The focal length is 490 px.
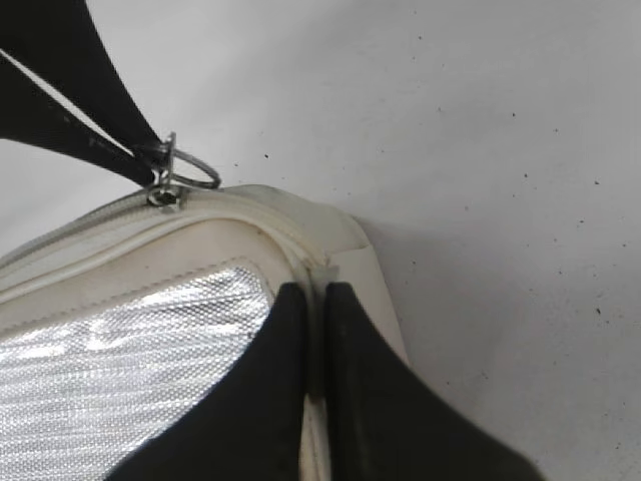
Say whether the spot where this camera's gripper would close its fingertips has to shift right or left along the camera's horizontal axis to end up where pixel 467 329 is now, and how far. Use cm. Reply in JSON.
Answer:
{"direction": "right", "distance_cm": 6.9}

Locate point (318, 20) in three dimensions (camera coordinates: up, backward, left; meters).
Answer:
(0.105, -0.258, 0.002)

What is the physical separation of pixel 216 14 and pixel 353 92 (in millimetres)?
92

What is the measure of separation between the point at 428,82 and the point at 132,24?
0.18 meters

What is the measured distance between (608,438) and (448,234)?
111 mm

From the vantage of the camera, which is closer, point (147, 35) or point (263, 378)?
point (263, 378)

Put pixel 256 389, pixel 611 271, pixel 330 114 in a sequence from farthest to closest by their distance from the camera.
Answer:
1. pixel 330 114
2. pixel 611 271
3. pixel 256 389

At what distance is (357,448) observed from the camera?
0.06m

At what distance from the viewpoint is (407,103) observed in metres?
0.24

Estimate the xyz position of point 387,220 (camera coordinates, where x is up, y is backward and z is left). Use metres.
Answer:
(0.001, -0.245, -0.032)

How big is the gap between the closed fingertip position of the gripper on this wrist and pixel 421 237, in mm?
130

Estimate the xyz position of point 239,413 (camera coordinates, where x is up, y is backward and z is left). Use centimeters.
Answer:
(-2.7, -6.9, 1.2)

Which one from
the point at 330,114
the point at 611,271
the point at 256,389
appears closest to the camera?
the point at 256,389

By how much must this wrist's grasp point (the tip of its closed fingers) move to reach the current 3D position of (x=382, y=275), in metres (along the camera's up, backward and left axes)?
(-0.001, -0.123, -0.031)

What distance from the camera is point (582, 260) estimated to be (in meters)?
0.22

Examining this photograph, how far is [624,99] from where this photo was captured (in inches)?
8.56

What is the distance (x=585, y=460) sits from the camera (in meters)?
0.22

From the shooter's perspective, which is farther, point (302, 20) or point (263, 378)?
point (302, 20)

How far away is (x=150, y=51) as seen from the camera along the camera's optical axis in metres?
0.29

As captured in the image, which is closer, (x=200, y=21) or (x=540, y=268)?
(x=540, y=268)

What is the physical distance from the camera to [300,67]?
260 mm

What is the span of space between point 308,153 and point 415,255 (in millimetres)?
76

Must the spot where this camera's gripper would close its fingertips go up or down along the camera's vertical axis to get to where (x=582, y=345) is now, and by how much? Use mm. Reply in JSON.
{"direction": "down", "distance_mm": 29}

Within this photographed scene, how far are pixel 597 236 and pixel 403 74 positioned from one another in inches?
4.60

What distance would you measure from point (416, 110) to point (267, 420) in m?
0.20

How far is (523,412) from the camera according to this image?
8.87 inches

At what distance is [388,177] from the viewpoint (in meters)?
0.24
